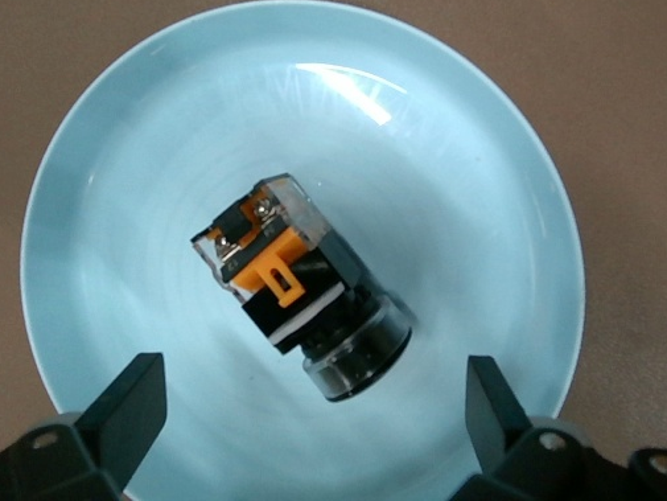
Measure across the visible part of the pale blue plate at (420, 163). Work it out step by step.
Physical size ~ 18.1 cm
Edge pixels: (23, 250), (579, 250)
Apparent size = 579 - 23 = 556 px
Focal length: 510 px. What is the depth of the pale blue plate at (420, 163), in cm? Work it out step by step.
Distance from the camera = focal length * physical size / apparent size = 510 * 18.1 / 556 = 16.6 cm
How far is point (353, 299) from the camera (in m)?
0.149
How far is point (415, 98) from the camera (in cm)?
16.8
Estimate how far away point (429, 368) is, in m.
0.178
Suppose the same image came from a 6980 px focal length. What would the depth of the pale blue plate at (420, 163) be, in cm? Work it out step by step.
Distance from the camera = focal length * physical size / apparent size = 6980 * 18.1 / 556 = 227.2 cm
